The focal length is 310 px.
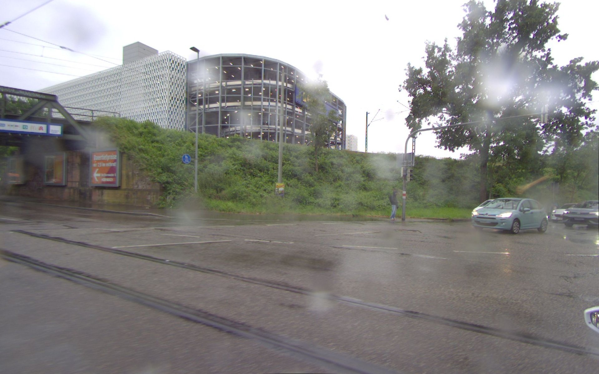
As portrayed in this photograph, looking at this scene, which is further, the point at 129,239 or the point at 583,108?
the point at 583,108

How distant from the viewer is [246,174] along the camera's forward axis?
2443 centimetres

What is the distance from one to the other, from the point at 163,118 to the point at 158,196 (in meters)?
50.9

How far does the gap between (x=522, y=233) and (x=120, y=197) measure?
2485 centimetres

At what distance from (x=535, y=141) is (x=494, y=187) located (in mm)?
14316

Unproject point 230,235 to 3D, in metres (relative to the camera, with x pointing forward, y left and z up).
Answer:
(9.65, 2.23, -1.40)

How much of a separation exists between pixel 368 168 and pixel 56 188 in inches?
1157

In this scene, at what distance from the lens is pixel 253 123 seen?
65471 millimetres

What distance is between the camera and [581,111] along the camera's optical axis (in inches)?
1043

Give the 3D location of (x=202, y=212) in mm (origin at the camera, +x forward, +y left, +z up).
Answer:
(19539, 6337, -1421)

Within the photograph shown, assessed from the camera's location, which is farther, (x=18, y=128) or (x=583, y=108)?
(x=583, y=108)

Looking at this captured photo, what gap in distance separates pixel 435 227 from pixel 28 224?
15462mm

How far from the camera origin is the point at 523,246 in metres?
8.84

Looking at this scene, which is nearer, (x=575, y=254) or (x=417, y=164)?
(x=575, y=254)

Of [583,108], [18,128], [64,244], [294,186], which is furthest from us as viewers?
[583,108]

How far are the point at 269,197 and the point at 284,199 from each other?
4.18ft

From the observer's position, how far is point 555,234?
11938 millimetres

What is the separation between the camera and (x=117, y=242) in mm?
7762

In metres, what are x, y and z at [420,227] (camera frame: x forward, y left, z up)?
(13.30, -5.12, -1.59)

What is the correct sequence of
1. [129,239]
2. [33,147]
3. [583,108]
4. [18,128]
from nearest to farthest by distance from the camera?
1. [129,239]
2. [18,128]
3. [583,108]
4. [33,147]

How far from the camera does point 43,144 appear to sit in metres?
31.6

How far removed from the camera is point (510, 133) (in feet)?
83.1

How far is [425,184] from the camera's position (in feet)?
110
